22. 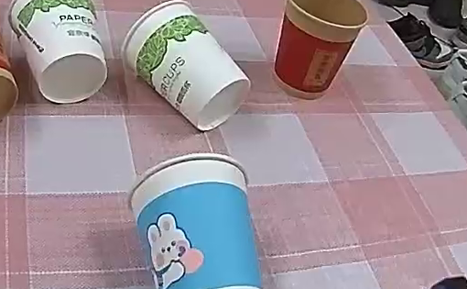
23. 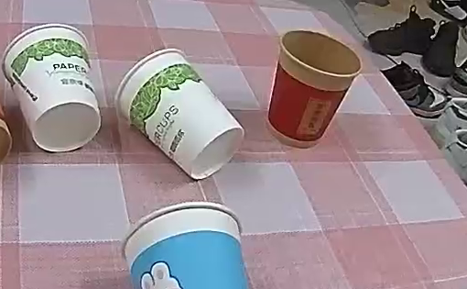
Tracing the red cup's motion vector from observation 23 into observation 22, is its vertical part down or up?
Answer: up
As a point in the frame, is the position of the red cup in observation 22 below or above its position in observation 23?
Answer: above
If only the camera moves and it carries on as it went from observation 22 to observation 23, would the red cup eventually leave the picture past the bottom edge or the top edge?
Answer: the bottom edge
